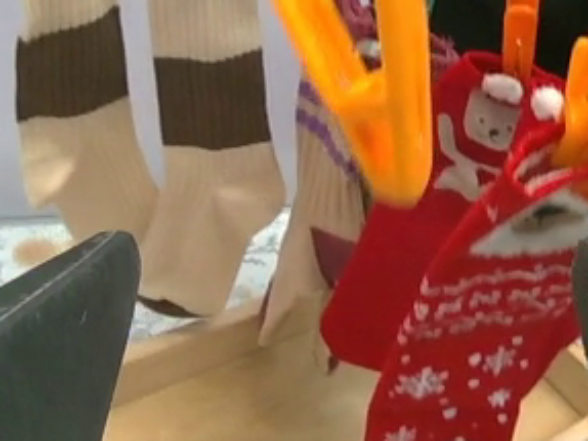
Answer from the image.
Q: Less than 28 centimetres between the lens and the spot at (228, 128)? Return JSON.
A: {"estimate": false}
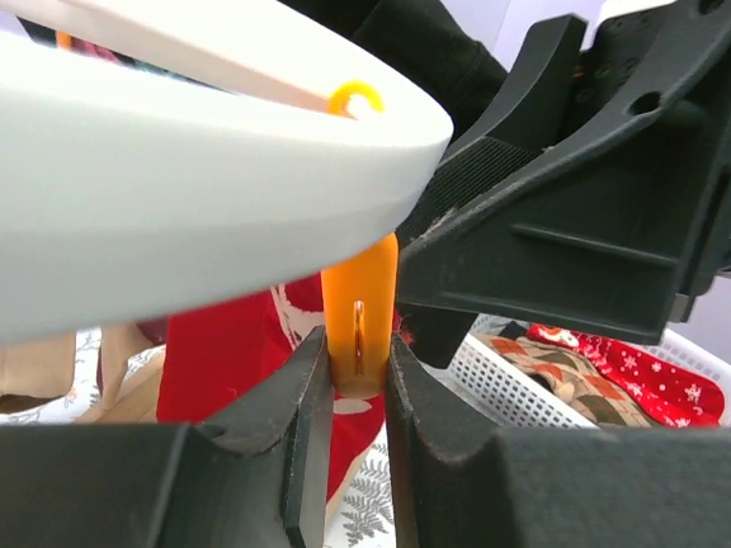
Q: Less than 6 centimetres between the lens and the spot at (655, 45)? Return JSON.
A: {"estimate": false}
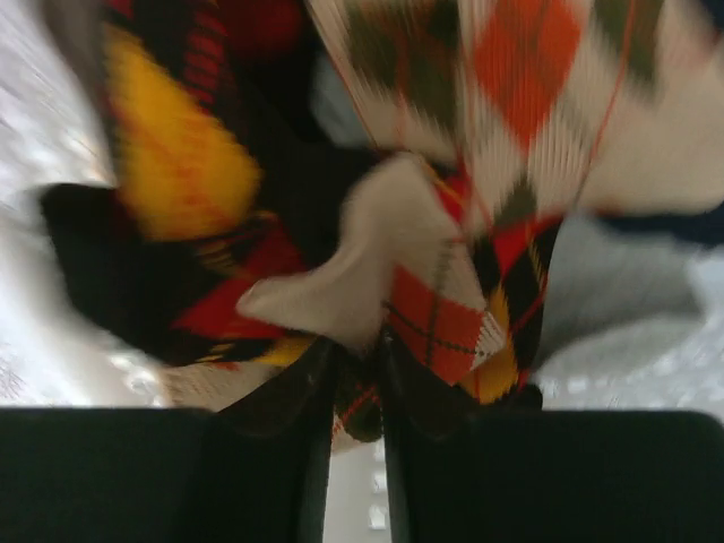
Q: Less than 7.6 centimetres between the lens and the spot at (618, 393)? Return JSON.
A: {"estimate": false}
